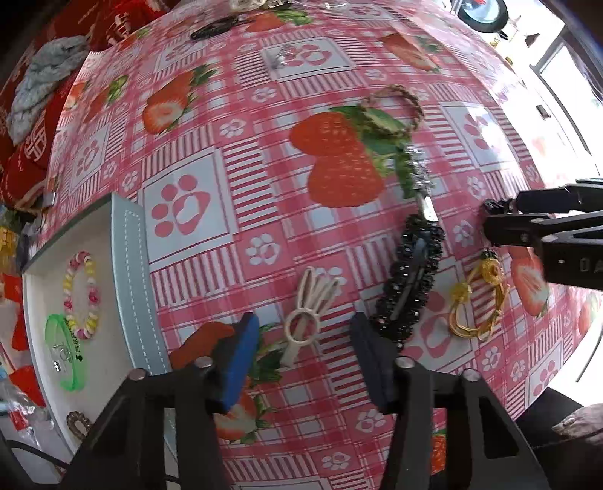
**Looking at this photo, what's the depth of the star pin at [418, 177]?**
0.127 m

**Judging from the image, how far is the star pin at [418, 177] from the cream clip at [306, 313]?**
0.107 m

**what is distance between the spot at pixel [108, 231] and the black barrette at [411, 279]**
0.215 m

**What's the distance from my viewpoint to the tray at [132, 287]?**
0.110 m

**From where this photo was taken, how far away is the spot at pixel [148, 339]?**
0.110 m

**How far is it from the spot at pixel [230, 435] over to the tray at [132, 287]?**
0.116 m

**How far away does the spot at pixel [230, 435] sit from the point where this was shot?**
0.118 m

